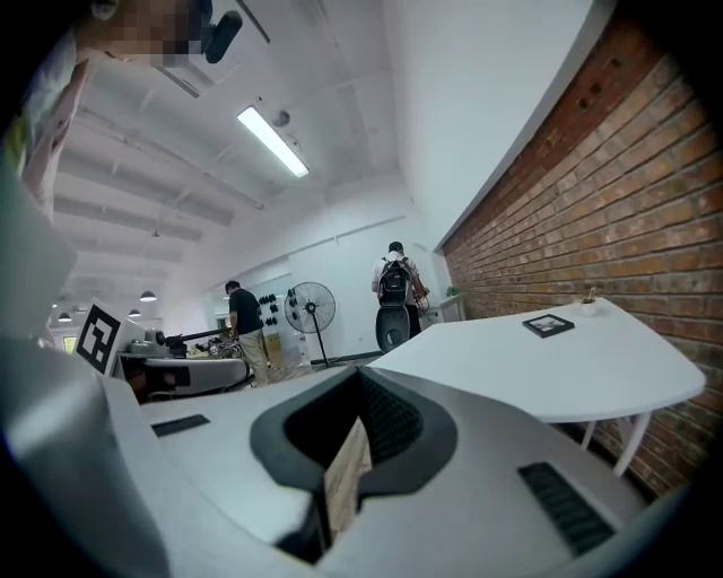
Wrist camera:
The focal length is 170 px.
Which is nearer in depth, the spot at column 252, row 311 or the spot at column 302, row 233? The spot at column 252, row 311.
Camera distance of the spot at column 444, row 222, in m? ~1.58 m.
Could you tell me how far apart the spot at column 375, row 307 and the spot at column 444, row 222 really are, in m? ~1.63 m.
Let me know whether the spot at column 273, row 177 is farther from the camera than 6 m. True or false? False.
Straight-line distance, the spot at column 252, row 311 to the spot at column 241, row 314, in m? ~0.15 m.
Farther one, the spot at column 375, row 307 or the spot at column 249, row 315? The spot at column 375, row 307.
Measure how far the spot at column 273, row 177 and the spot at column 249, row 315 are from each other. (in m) ~2.38 m.
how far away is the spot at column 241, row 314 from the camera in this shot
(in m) ~1.91 m.
